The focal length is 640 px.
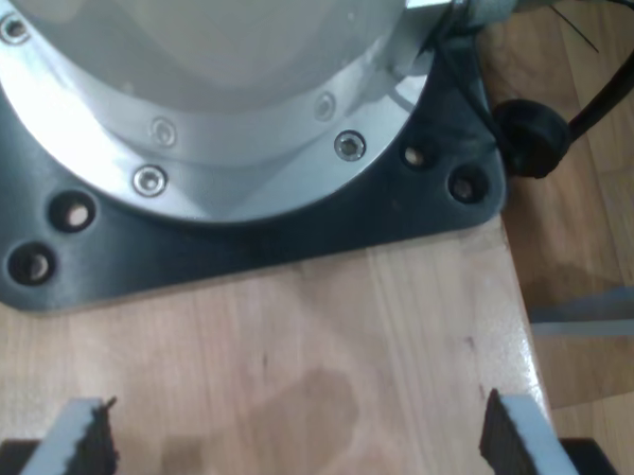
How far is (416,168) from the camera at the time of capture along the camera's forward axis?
0.182 meters

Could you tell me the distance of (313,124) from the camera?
120 millimetres

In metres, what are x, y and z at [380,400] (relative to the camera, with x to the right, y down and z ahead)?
(0.018, 0.046, 0.183)

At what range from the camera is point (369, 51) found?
99mm

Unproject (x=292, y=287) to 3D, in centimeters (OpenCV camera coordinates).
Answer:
(-0.7, 1.4, 18.4)

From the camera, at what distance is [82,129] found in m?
0.147

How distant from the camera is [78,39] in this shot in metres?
0.084

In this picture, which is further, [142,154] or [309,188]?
[309,188]

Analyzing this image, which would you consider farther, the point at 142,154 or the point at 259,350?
the point at 259,350

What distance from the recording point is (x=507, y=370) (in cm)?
18.7

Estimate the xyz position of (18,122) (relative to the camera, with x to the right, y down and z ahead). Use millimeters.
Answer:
(-77, -30, 169)

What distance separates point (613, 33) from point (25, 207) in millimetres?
1120

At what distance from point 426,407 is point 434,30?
0.103 m

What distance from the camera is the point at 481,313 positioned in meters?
0.189

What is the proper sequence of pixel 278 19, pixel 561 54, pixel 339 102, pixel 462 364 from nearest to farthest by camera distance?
pixel 278 19 → pixel 339 102 → pixel 462 364 → pixel 561 54

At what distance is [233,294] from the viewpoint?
182 mm

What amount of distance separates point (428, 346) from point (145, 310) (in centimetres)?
8.1

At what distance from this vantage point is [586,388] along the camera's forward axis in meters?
0.991

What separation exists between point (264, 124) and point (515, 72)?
1035mm

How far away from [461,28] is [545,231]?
0.954 meters

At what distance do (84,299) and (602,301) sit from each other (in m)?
0.986

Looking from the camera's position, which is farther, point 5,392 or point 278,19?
point 5,392

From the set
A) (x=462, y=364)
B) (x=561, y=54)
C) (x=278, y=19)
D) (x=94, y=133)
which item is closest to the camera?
(x=278, y=19)
